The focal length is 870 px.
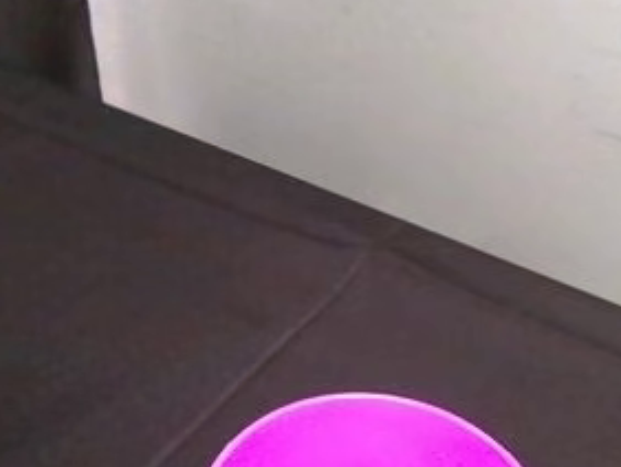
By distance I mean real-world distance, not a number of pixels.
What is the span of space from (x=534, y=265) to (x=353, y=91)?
9.25 inches

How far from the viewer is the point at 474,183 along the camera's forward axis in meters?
0.800

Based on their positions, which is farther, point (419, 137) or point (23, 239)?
point (419, 137)

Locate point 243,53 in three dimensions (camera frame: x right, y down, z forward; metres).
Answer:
(-0.069, -0.182, 0.903)

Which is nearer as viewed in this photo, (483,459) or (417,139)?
(483,459)

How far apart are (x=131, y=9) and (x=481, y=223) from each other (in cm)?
45.7

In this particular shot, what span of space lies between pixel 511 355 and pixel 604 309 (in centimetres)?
6.5

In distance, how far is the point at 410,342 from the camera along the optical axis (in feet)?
1.419

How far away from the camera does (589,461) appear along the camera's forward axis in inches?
14.61

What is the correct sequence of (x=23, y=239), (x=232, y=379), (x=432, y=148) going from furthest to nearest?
(x=432, y=148), (x=23, y=239), (x=232, y=379)

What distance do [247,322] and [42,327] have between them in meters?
0.105

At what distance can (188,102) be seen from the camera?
991mm

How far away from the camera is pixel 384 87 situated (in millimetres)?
812

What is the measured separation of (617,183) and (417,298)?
12.82 inches

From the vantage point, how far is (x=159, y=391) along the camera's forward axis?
0.404 metres

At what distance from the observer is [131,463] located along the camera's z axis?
367 mm

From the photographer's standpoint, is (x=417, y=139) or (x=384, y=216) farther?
(x=417, y=139)

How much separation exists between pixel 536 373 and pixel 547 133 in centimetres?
36.1

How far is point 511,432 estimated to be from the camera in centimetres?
38.4

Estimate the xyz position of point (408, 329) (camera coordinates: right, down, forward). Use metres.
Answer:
(0.050, 0.049, 0.440)

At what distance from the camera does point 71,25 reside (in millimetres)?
845

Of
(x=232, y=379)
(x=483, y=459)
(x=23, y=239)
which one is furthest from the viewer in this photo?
(x=23, y=239)

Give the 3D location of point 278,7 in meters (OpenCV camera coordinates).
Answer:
(-0.031, -0.214, 0.848)
